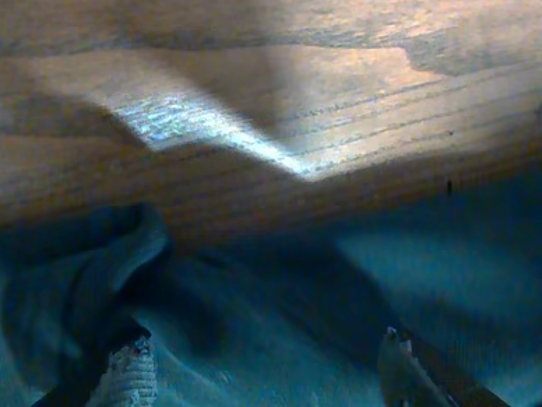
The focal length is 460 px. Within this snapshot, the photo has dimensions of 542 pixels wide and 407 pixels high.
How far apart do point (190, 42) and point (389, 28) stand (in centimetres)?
5.3

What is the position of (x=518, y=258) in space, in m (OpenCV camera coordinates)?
(0.080, 0.017, 0.146)

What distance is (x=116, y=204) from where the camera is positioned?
0.116 meters

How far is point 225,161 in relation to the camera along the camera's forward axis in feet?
0.393

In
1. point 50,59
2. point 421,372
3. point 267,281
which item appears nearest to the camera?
point 421,372

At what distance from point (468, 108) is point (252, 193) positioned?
71 millimetres

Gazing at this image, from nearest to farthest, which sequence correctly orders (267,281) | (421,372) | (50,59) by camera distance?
(421,372)
(50,59)
(267,281)

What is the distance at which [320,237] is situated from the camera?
13.0 cm

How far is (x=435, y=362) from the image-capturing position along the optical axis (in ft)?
0.244

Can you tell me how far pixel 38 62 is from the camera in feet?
0.320

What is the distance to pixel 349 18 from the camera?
0.114 metres

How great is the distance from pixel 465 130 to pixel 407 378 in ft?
0.288

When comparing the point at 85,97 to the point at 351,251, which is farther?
the point at 351,251

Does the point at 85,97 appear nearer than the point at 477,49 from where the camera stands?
Yes

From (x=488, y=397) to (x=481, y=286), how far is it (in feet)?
0.279

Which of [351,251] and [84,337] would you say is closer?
[84,337]

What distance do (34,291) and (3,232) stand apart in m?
0.018

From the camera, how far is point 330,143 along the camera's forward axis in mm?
127

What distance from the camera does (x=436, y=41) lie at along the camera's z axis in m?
0.124

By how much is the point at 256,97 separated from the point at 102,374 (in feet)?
0.240

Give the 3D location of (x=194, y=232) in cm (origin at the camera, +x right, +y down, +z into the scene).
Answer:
(-2.1, 0.8, 12.5)

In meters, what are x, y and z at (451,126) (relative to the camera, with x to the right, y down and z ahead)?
(0.055, -0.023, 0.137)

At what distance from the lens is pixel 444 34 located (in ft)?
0.407
